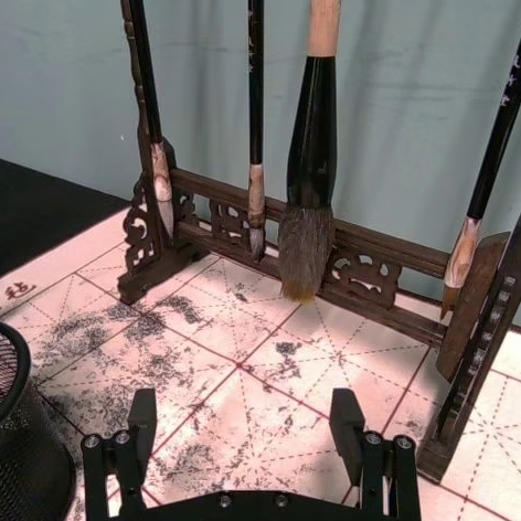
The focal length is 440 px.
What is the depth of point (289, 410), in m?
0.27
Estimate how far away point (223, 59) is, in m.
0.36
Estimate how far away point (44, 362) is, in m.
0.31
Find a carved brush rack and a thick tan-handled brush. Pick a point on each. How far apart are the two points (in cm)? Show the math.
Carved brush rack: at (372, 258), depth ≈ 24.3 cm
Thick tan-handled brush: at (306, 232), depth ≈ 23.0 cm
Offset in the image plane ≈ 4.2 cm
Depth offset = 24.3 - 23.0 = 1.3 cm
Straight-line distance = √(offset in the image plane² + depth offset²) = √(4.2² + 1.3²) = 4.4 cm
